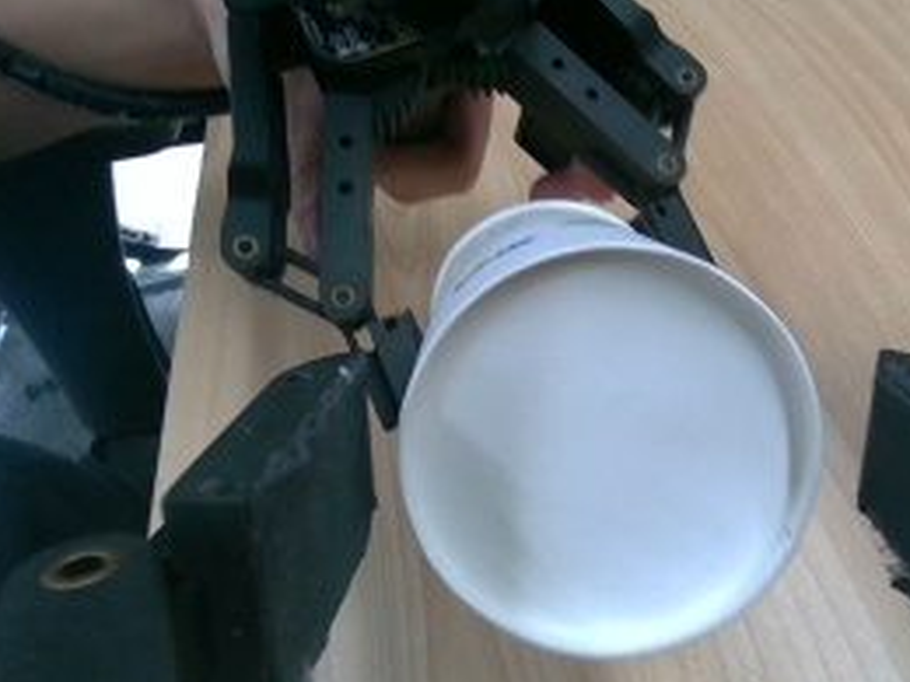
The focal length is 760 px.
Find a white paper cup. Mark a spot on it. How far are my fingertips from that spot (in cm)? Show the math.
Where the fingertips would meet: at (611, 400), depth ≈ 11.2 cm
White paper cup: at (610, 417), depth ≈ 8.9 cm
Forward = object depth − fingertip depth = 8.9 − 11.2 = -2.3 cm
Right of the fingertips ≈ -0.2 cm
Down from the fingertips ≈ 0.1 cm
Straight-line distance = √(forward² + right² + down²) = √((-2.3)² + (-0.2)² + 0.1²) = 2.3 cm
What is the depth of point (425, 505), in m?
0.09
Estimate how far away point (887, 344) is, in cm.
26.7
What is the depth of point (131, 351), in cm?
49.2
